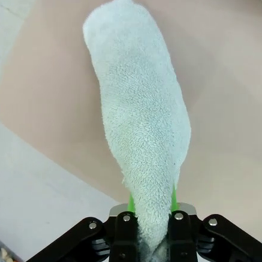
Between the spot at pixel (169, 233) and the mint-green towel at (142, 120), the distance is seven centimetres.
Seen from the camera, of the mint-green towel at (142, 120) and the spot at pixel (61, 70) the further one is the spot at pixel (61, 70).
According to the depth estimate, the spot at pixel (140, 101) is fifteen centimetres from the camera.
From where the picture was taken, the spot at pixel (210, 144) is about thirty-one centimetres away.
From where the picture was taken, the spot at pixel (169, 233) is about nine centimetres away.
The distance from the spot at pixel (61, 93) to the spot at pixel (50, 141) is eight centimetres.
